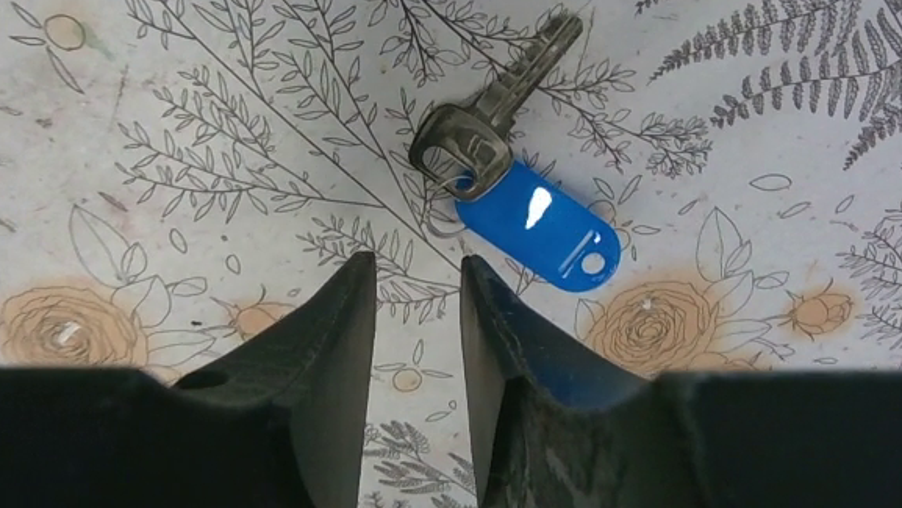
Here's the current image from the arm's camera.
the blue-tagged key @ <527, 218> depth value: 6 inches.
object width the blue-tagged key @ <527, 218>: 1 inch.
